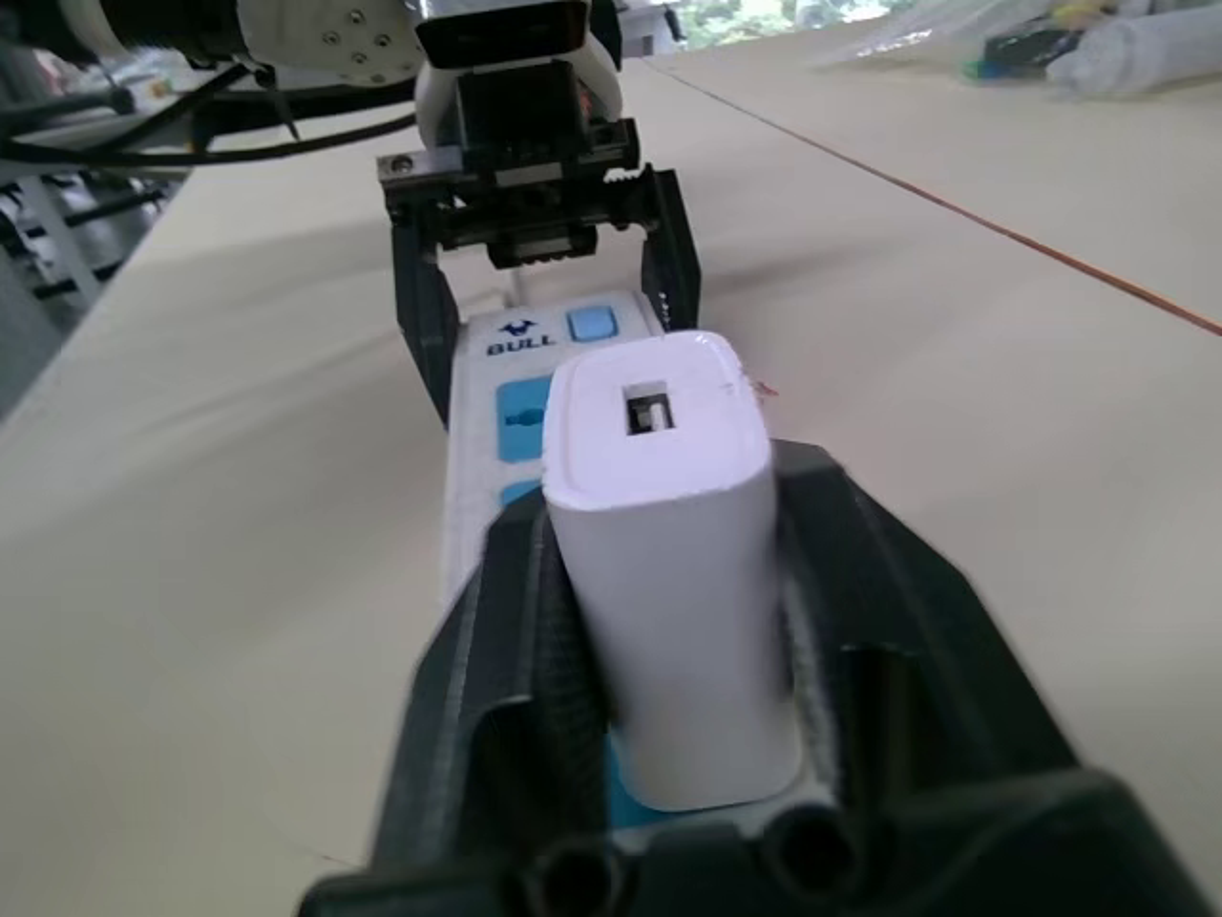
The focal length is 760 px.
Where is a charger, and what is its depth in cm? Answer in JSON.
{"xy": [659, 488], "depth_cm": 6.9}
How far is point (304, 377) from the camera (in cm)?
27.0
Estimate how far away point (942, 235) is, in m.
0.278
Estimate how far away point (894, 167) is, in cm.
34.5
